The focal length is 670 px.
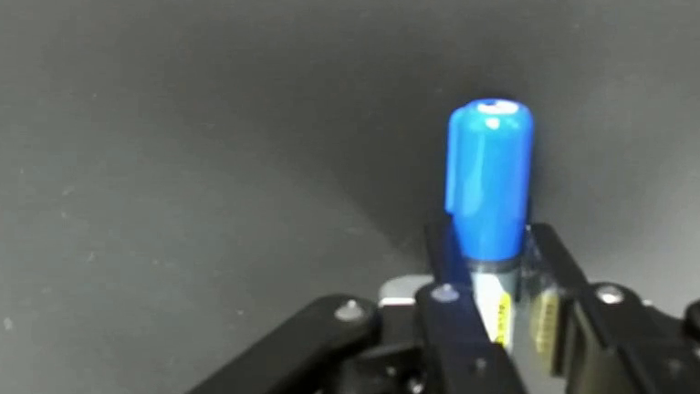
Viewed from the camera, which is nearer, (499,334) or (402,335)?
(402,335)

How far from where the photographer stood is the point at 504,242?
0.535 feet

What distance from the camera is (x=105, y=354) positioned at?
0.21m

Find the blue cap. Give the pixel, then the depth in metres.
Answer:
(488, 178), 0.157 metres

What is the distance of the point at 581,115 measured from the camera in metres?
0.16

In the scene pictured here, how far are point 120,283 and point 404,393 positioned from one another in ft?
0.36

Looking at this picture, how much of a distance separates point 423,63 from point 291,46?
0.03 metres

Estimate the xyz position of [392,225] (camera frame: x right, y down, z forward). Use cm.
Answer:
(1.2, 0.8, 18.2)

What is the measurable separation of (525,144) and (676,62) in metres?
0.04

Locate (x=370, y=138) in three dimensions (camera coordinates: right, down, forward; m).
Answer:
(0.005, -0.015, 0.173)

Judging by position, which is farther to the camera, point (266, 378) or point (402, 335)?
point (402, 335)

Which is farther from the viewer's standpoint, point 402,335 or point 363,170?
point 363,170

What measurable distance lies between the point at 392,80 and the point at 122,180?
0.08 metres

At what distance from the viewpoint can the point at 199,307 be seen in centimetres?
19.9

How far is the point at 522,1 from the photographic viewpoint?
15.5 cm

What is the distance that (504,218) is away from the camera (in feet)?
0.53

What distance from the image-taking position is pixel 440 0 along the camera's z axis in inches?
6.19

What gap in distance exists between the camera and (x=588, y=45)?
0.518 ft
